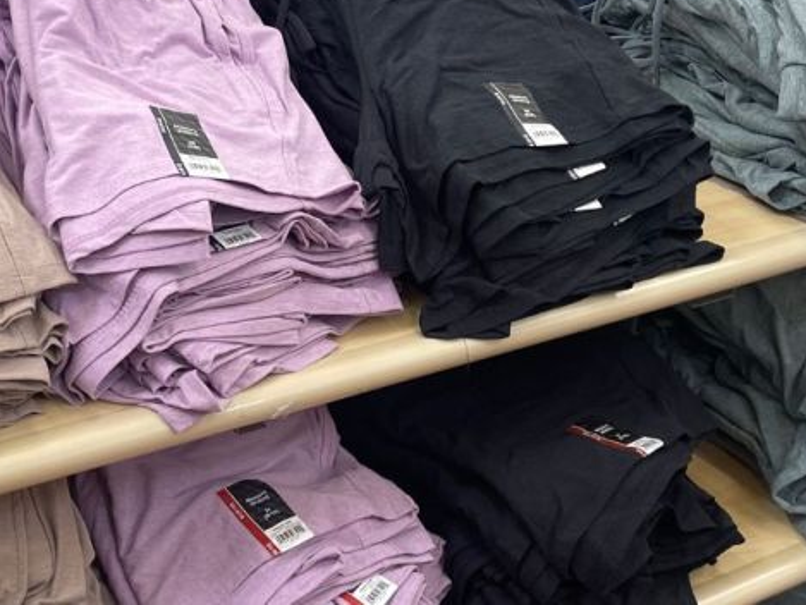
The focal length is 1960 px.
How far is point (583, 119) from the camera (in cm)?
152.3
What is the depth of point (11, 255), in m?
1.324
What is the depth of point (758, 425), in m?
1.805
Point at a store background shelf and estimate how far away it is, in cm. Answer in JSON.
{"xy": [277, 396], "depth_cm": 140.7}
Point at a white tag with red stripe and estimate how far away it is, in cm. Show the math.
Location: (265, 516)
Edges: (227, 485), (299, 543)
Apparent size = √((299 - 227)² + (543 - 485)²) = 92 px
Real size ≈ 7.3 cm
Depth = focal length · real size / apparent size = 1960 · 7.3 / 92 = 155.5 cm
